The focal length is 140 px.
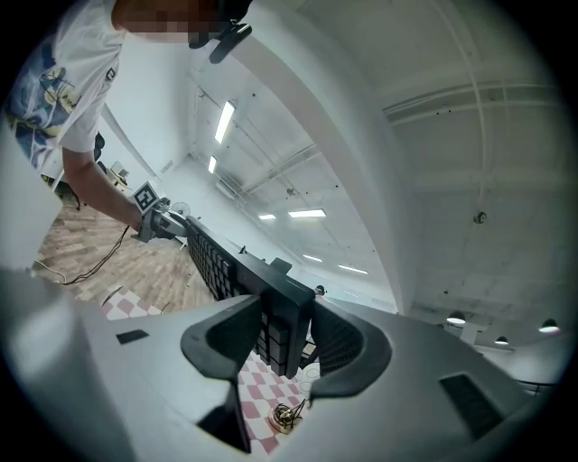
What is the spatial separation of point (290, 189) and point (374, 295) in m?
5.419

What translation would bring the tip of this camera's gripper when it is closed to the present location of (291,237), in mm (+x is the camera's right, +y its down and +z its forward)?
(190, 394, 7494)

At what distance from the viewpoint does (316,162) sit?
279.6 centimetres

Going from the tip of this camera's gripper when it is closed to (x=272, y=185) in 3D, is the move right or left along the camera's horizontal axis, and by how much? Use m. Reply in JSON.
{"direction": "left", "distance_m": 0.546}

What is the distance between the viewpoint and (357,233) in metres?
4.216

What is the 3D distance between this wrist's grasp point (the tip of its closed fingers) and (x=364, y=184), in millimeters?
1162

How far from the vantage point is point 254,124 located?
254.6 centimetres

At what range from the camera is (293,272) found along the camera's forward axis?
25.564ft

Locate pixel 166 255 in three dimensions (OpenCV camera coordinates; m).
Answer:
(-3.203, 0.689, 2.887)

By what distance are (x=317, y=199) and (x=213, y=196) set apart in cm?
448.1

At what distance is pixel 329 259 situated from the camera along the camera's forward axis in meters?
7.232

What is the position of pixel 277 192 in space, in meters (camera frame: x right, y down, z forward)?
(-0.375, -1.362, 4.900)

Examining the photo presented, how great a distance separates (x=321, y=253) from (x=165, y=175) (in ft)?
27.497

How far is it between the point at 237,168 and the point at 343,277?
6.633 metres

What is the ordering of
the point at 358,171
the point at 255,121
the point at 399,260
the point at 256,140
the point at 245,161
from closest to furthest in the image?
the point at 358,171, the point at 399,260, the point at 255,121, the point at 256,140, the point at 245,161

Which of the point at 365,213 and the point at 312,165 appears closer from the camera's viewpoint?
the point at 365,213

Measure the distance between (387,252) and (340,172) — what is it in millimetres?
1268

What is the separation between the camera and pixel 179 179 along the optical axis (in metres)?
4.636

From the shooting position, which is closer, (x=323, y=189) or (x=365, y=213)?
(x=365, y=213)

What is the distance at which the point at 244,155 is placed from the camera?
363.1cm

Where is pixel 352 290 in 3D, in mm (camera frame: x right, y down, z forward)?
(2917, 2726, 5551)

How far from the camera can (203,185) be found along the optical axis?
206.92 inches

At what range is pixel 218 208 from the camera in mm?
5640

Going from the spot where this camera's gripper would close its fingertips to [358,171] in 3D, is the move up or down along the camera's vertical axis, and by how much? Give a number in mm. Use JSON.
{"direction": "up", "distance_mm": 492}

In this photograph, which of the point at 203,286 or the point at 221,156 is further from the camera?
the point at 221,156

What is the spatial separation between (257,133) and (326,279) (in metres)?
6.794

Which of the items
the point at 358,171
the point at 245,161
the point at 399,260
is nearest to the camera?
the point at 358,171
